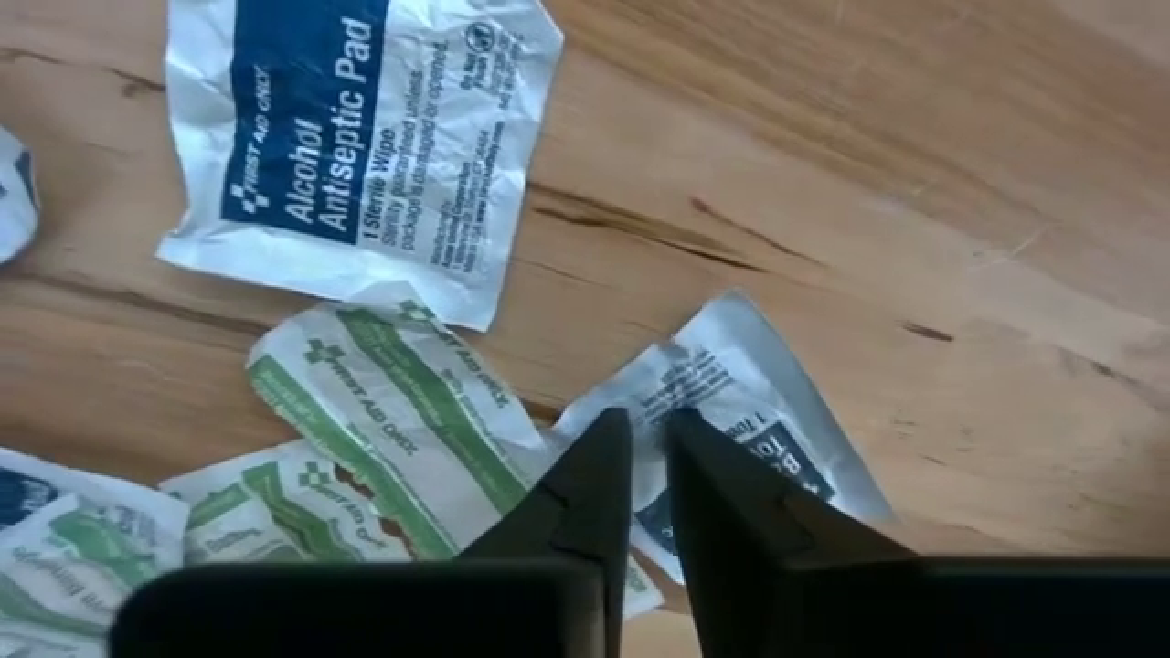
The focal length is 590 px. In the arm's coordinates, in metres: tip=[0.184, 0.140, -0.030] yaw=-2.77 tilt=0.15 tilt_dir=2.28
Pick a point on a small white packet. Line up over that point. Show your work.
Small white packet: pixel (19, 189)
Spot straight below the gripper: (653, 430)
Error right in the picture ≈ -0.082 m
Error up in the picture ≈ 0.049 m
Picture right, in the arm's axes = (cos(yaw), sin(yaw)) = (cos(-2.77), sin(-2.77)) = (-0.932, -0.363)
Picture up, in the arm's axes = (-sin(yaw), cos(yaw)) = (0.363, -0.932)
Move = error right * picture right + error up * picture up = -0.082 * (-0.932, -0.363) + 0.049 * (0.363, -0.932) = (0.094, -0.016) m
Goal = tip + move = (0.184, 0.140) + (0.094, -0.016) = (0.278, 0.124) m
Length of the move = sqrt(0.094^2 + (-0.016)^2) = 0.095 m
Lined up before the move (within 0.02 m)? 0.095 >= 0.02, so no
